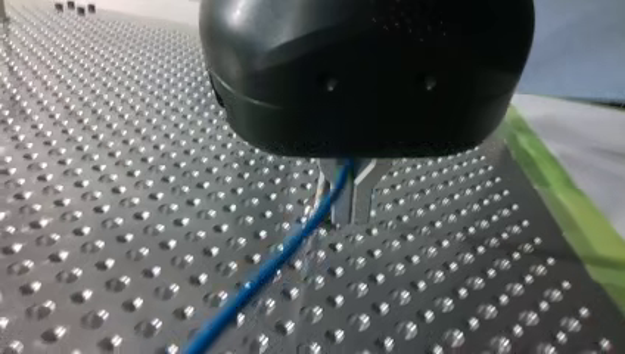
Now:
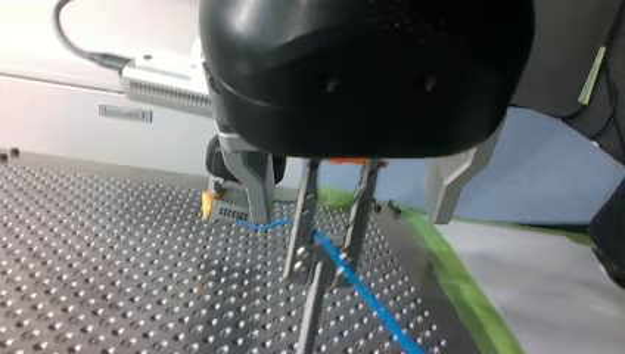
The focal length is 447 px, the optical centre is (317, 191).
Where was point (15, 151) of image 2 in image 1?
[91, 6]
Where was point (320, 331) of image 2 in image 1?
hidden
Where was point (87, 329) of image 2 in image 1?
[151, 121]
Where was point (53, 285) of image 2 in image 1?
[123, 92]
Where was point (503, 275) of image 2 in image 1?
[568, 134]
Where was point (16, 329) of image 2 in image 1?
[90, 115]
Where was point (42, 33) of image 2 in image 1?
out of view
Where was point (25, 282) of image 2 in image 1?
[99, 88]
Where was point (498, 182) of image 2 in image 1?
[582, 60]
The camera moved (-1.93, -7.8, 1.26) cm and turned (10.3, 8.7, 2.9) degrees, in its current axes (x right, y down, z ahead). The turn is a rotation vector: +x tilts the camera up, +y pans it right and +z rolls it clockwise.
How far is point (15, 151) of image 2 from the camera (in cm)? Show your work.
In image 1: (91, 6)
Lens distortion: small
With the camera's turn undone = (91, 6) rotated by (-10.3, -8.7, -2.9) degrees = (6, 96)
Shift in y = 96 − 151 = -55 px
Pixels from centre = 96 − 191 = -95 px
Depth = (focal length × move down − pixels from centre × move ahead) / shift = (447 × (-7.8) − (-95) × 1.26) / (-55) = (-3486.6 − (-119.7)) / (-55) = -3366.9 / (-55) = 61.2 cm
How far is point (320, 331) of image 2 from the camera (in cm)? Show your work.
In image 1: hidden, so can't triangulate
Depth by eye ≈ 34.6 cm
